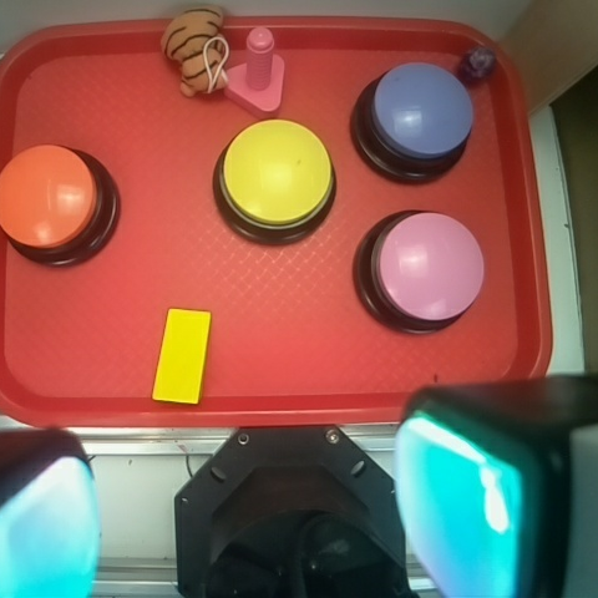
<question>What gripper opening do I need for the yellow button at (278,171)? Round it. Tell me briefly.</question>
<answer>Somewhere near 7 cm.</answer>
